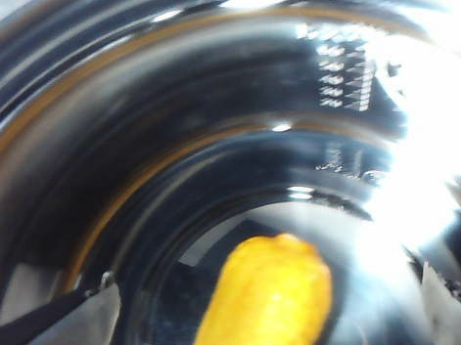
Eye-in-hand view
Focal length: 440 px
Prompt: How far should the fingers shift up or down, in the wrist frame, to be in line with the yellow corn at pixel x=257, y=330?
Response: down: 1.8 cm

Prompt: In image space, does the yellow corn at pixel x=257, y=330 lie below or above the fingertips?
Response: below

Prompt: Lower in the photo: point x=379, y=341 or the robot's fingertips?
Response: point x=379, y=341

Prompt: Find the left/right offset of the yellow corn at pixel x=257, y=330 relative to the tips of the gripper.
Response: left: 0.5 cm

